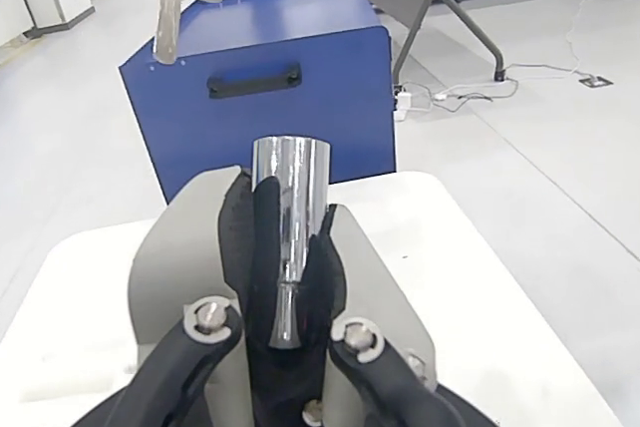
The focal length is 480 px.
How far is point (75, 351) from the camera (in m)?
0.488
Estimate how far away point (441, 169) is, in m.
1.960
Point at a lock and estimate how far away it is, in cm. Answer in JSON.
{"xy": [292, 201], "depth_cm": 11.3}
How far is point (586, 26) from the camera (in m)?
3.164
